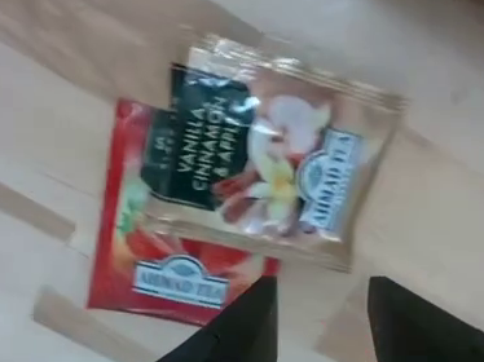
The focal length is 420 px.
- How far is the fingertip position from the red sachet @ (166, 276)? Tell me briefly.
- About 0.071 meters straight-line.
